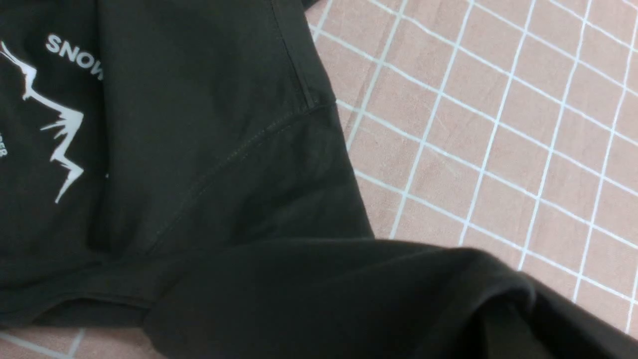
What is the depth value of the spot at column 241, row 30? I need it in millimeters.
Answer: 275mm
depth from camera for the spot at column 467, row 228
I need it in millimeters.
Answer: 300mm
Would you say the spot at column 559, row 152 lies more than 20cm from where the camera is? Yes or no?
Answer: Yes
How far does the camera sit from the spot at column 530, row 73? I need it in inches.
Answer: 13.5in
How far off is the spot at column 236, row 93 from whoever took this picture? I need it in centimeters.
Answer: 26.9cm
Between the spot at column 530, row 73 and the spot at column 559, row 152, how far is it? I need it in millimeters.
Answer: 63mm
